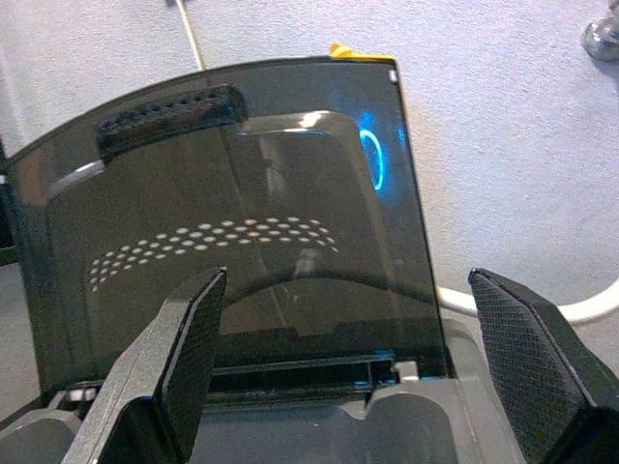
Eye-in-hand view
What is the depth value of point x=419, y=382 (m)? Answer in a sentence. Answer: Point x=419, y=382 sits 0.307 metres from the camera.
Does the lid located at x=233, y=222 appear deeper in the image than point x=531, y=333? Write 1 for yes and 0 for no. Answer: 1
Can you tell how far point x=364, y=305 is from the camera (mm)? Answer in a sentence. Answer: The estimated depth of point x=364, y=305 from the camera is 348 millimetres.
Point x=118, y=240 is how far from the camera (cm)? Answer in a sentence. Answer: The range from the camera to point x=118, y=240 is 39.5 centimetres.
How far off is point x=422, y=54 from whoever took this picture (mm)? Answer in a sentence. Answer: The camera sees point x=422, y=54 at a depth of 483 millimetres.
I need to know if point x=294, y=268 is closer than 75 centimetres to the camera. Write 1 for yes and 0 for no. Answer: 1
